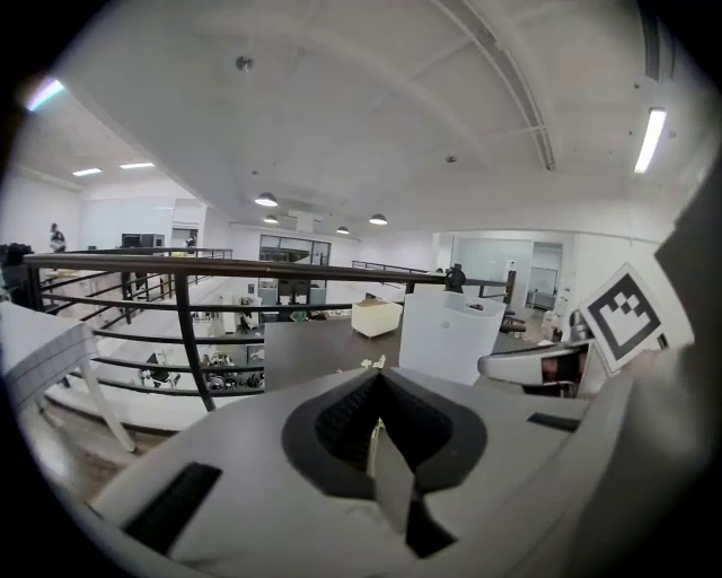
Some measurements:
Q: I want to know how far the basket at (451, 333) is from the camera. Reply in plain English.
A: Looks like 0.37 meters.
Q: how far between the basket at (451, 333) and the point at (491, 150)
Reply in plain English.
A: Around 3.97 meters.
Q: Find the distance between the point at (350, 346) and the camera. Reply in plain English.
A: Maybe 0.60 meters.
